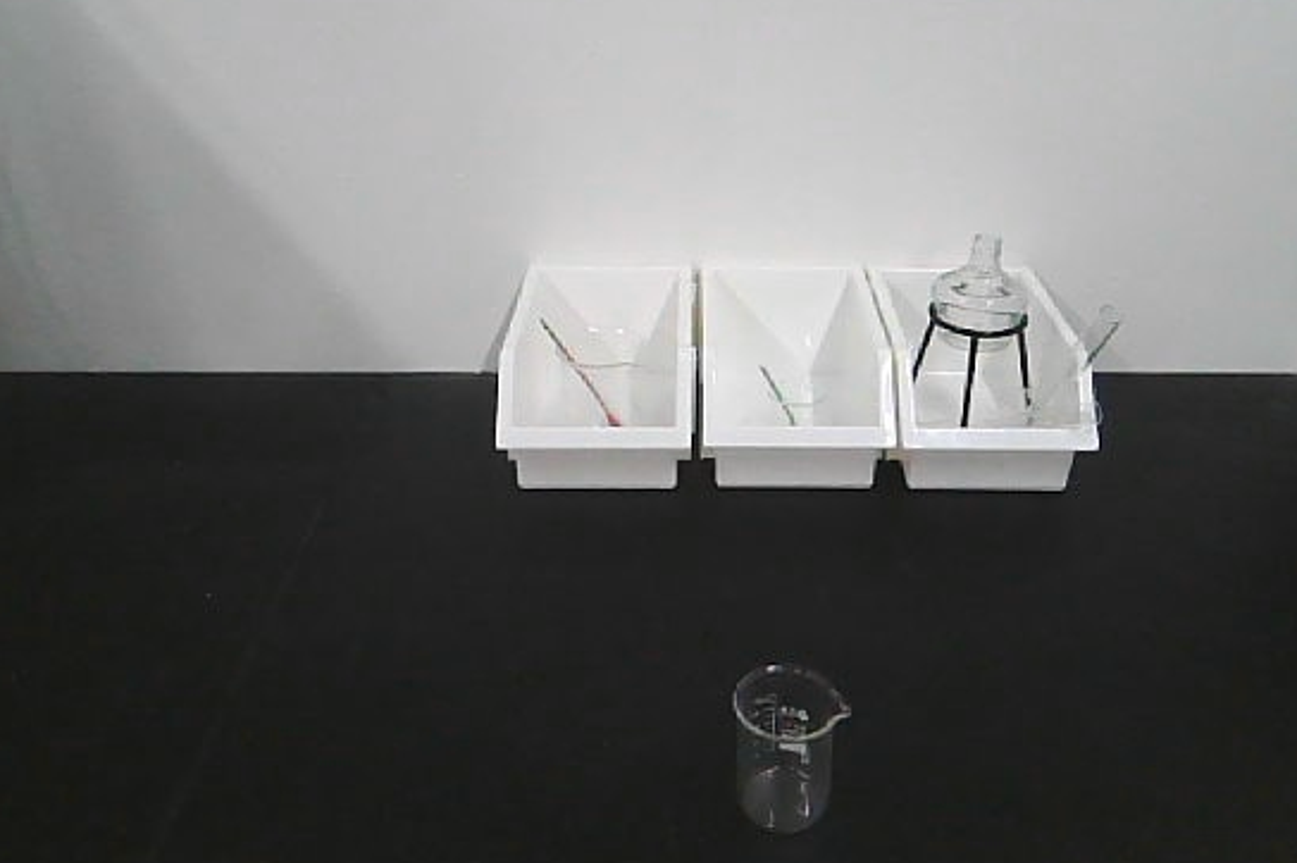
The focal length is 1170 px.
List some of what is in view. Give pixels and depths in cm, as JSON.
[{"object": "small glass beaker in bin", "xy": [606, 349], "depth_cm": 111.8}, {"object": "red-tipped glass rod", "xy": [609, 413], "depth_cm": 106.7}, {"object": "black wire tripod stand", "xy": [1016, 330], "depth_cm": 104.0}, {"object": "round glass flask", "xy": [973, 315], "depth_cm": 97.2}]
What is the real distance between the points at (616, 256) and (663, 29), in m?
0.214
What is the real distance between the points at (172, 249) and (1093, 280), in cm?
87.2
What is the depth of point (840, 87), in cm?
104.0
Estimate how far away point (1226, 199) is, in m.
1.092
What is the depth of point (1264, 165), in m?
1.078
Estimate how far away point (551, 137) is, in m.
1.054
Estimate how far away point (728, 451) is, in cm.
93.2
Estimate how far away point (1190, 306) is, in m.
1.137
